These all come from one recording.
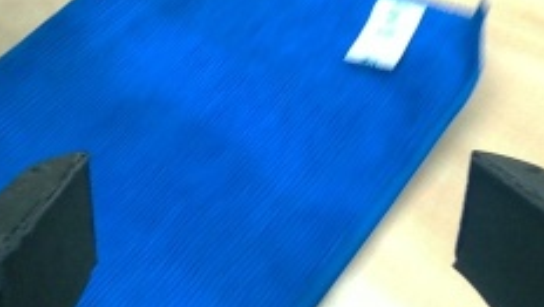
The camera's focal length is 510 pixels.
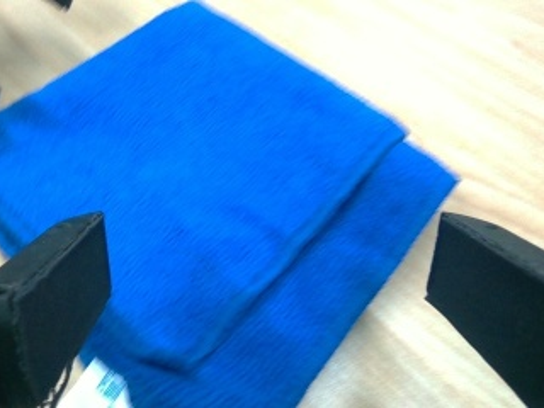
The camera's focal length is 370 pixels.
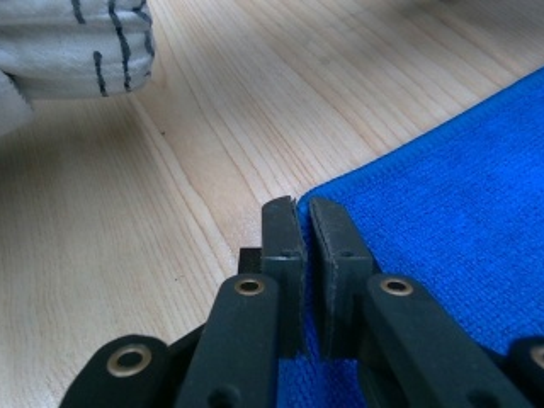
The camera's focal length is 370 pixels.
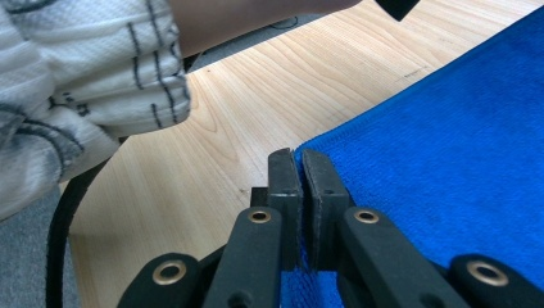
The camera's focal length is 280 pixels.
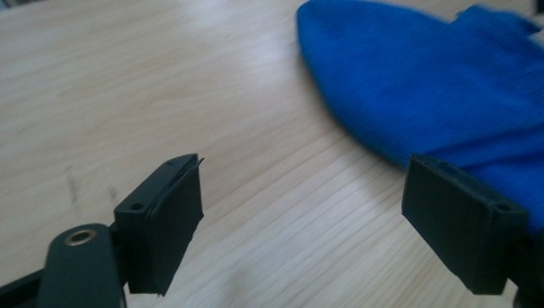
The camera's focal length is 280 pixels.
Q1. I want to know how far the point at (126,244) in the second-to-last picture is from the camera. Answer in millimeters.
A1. 186 millimetres.

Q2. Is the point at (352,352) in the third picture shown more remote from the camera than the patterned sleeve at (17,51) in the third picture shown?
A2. no

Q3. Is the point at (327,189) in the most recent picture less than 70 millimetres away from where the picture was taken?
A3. no

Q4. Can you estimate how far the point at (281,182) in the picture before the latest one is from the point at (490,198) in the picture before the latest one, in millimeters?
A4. Somewhere around 169 millimetres.

